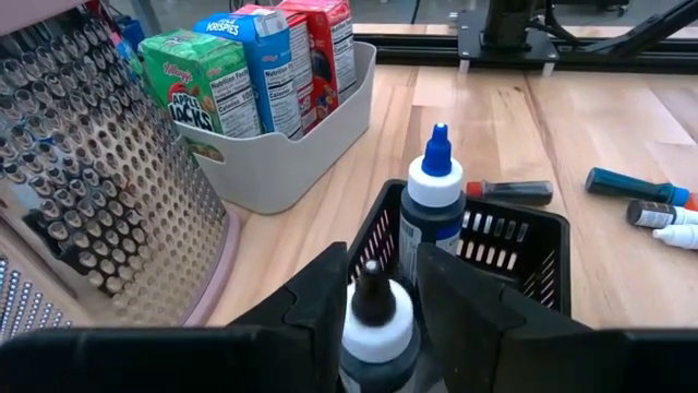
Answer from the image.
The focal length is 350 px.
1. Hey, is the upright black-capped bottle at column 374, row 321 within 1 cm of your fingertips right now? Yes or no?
no
